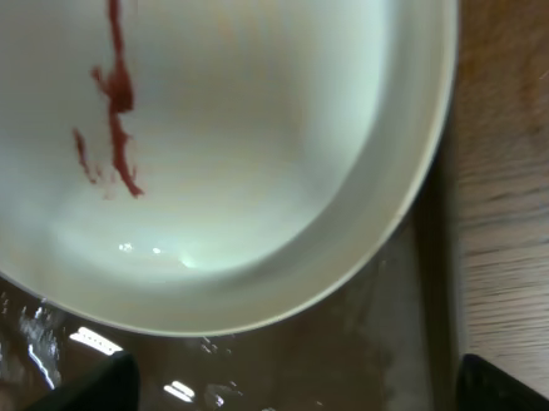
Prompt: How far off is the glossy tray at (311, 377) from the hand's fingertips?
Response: 8.4 centimetres

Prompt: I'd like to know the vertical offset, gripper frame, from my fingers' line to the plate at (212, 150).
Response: up: 3.6 centimetres

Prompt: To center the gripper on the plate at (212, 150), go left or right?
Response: left

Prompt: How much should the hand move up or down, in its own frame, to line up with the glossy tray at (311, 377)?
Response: down: 6.0 centimetres

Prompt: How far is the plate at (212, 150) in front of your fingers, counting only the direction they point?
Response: 6.5 centimetres

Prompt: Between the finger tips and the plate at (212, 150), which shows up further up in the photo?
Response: the plate at (212, 150)

